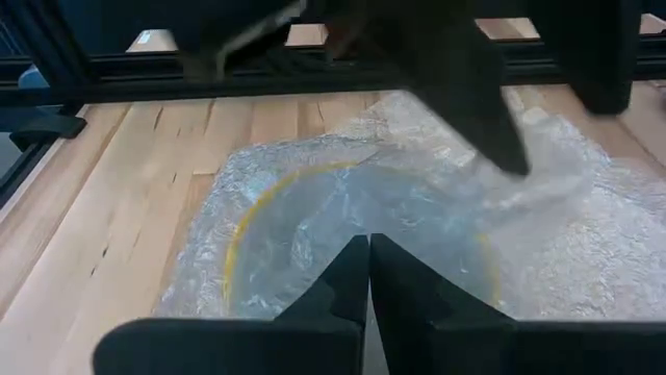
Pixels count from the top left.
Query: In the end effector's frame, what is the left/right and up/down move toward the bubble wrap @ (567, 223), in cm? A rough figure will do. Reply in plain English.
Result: Move 15 cm right and 5 cm down.
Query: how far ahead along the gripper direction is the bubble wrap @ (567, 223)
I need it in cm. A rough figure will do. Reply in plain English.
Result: 12 cm in the pointing direction.
